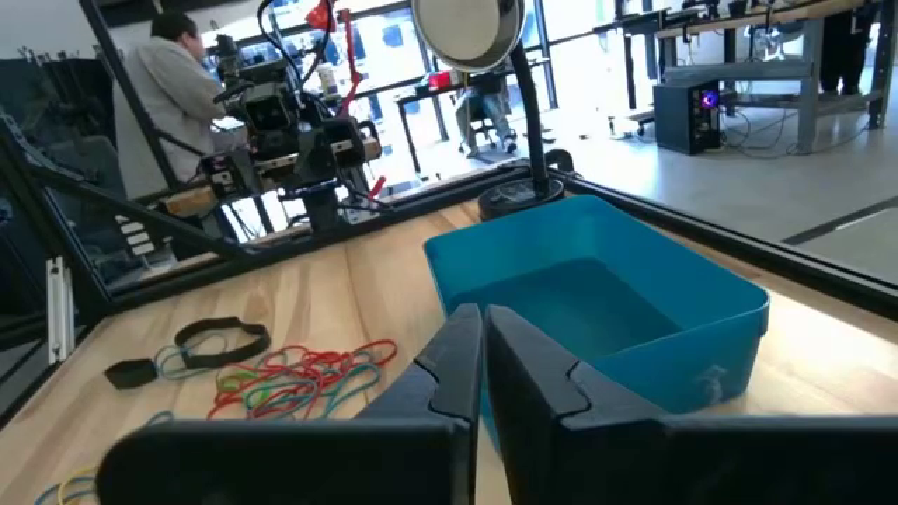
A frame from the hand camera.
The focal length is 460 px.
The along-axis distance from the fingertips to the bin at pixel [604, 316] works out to 25.3 cm.
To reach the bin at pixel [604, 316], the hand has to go right.
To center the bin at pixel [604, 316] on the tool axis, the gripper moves 12.4 cm right and 13.6 cm down.
